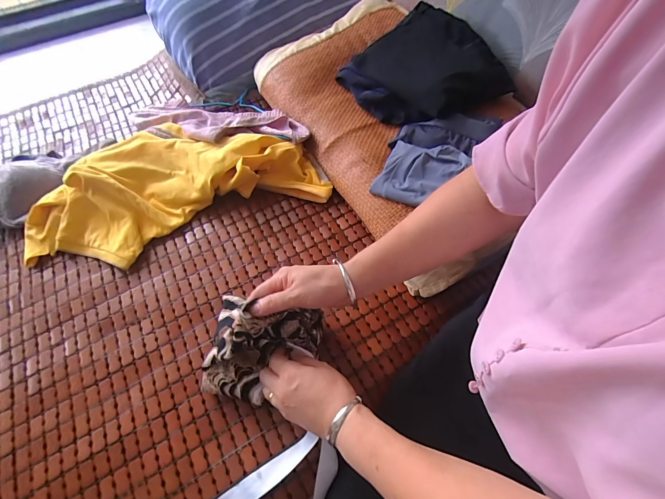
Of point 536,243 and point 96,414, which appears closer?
point 536,243

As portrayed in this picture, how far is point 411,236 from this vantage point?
1.172ft

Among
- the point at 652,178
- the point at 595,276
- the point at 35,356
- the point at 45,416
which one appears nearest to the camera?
the point at 652,178

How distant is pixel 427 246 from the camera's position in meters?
0.360

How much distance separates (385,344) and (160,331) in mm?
336

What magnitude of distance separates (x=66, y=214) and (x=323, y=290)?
1.604 ft

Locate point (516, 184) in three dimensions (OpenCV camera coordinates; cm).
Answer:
(18.3, -6.4, 31.5)

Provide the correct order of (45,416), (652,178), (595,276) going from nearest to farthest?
1. (652,178)
2. (595,276)
3. (45,416)

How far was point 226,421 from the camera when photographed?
16.30 inches

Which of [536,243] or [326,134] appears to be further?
[326,134]

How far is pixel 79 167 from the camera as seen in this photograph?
1.798 feet

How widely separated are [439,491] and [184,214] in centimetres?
53.8

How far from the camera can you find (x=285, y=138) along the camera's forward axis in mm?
600

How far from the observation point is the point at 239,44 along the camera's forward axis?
69.6cm

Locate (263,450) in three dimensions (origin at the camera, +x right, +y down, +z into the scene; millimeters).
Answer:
(-85, 249, 394)

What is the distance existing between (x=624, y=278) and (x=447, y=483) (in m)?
0.190

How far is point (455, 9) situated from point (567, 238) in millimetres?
612

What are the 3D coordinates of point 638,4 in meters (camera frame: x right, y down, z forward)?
(0.172, -0.138, 0.179)

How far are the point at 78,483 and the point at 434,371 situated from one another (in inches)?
17.89

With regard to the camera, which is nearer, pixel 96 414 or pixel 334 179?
pixel 96 414

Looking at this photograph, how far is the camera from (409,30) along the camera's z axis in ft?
1.909

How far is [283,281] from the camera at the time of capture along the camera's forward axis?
0.365 meters

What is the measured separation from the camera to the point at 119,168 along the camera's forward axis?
1.870ft
